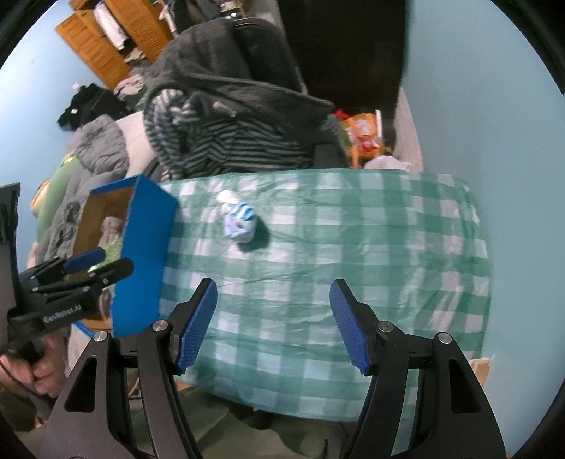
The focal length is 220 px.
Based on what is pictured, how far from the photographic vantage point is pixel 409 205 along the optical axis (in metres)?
0.288

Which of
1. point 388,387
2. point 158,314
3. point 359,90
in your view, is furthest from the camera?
point 359,90

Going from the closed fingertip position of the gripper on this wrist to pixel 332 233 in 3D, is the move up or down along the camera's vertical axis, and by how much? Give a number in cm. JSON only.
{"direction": "up", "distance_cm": 3.0}

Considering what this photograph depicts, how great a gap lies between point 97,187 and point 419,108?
3.199ft

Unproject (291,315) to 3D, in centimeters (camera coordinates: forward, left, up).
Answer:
(28.7, -2.6, -12.0)

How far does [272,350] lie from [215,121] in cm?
55.2

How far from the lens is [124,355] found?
61 mm

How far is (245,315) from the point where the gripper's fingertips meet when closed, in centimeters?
20.2

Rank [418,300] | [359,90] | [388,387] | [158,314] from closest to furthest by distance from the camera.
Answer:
[388,387]
[418,300]
[158,314]
[359,90]

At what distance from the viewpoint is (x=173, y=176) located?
608 millimetres

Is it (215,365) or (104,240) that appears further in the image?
(104,240)

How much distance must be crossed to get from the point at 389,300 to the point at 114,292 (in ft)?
1.284

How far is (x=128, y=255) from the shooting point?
284 mm

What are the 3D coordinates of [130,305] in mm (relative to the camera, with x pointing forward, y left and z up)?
(278, 228, -121)

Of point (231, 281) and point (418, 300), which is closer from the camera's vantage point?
point (418, 300)

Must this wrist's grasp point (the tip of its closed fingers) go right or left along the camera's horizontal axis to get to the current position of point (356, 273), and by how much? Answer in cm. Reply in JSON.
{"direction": "right", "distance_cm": 11.4}

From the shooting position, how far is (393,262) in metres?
0.271

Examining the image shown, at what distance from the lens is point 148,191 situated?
0.332 metres

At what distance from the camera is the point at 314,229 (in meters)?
0.320

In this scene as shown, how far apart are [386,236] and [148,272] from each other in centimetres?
38.8

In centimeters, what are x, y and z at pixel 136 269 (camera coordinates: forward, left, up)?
(30.1, 22.2, -6.5)

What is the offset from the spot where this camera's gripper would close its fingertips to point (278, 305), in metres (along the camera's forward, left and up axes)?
(0.168, -0.006, -0.071)

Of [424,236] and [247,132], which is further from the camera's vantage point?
[247,132]

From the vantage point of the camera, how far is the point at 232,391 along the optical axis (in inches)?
10.43

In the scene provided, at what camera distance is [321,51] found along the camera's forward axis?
25.90 inches

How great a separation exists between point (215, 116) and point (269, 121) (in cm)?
13.4

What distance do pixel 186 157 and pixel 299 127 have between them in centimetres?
33.9
